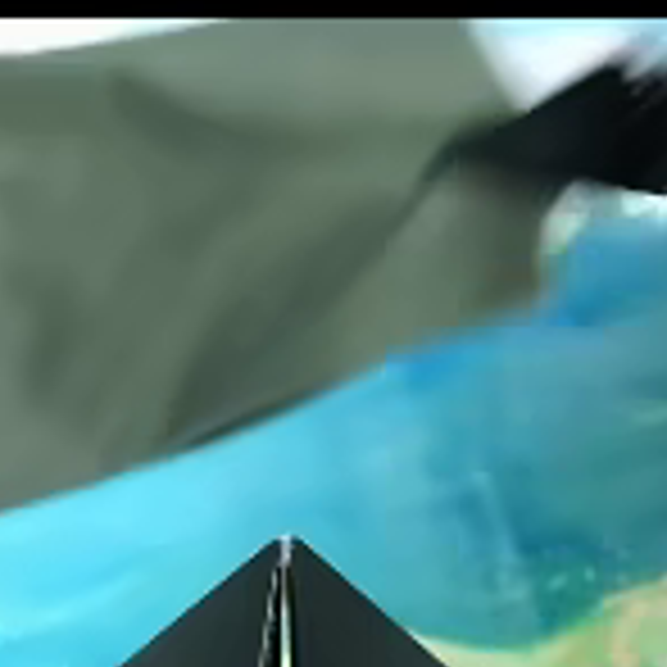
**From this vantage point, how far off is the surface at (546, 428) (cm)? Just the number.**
53

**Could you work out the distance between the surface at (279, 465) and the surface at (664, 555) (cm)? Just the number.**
22

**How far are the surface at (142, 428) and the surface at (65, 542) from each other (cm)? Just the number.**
6

